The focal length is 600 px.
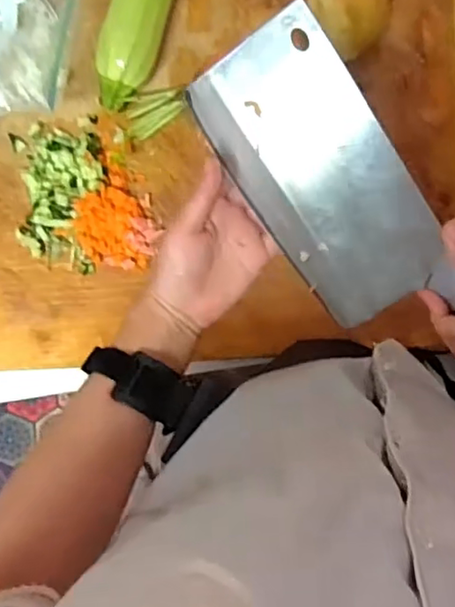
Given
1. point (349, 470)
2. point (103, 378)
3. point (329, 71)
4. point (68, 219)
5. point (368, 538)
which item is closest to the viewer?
point (368, 538)

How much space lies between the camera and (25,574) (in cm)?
33.9

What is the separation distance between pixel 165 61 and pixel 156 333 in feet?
0.830

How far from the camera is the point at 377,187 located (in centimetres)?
38.8

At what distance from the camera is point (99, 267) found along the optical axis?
0.518m

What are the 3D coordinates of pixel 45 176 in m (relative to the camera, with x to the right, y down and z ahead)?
(-0.152, -0.106, 0.493)

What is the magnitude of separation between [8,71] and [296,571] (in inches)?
16.64

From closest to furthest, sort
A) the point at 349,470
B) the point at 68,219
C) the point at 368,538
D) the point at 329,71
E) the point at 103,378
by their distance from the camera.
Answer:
the point at 368,538
the point at 349,470
the point at 329,71
the point at 103,378
the point at 68,219

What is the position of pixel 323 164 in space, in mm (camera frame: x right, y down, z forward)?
(63, -92, 392)

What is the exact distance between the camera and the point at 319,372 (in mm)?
417

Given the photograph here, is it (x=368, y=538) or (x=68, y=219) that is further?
(x=68, y=219)

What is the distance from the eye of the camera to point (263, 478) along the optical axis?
336 mm

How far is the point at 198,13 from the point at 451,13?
8.93 inches

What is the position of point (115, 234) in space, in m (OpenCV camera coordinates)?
(-0.097, -0.060, 0.512)

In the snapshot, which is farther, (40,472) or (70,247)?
(70,247)

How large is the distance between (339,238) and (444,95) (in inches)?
8.68

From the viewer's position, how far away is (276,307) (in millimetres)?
530

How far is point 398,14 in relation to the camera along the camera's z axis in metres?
0.524

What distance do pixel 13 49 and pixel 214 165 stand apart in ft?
0.669

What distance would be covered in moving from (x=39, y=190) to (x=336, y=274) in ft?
0.837

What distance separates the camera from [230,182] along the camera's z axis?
42.2 centimetres

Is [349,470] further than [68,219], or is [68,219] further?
[68,219]

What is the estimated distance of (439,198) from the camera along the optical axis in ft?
1.740
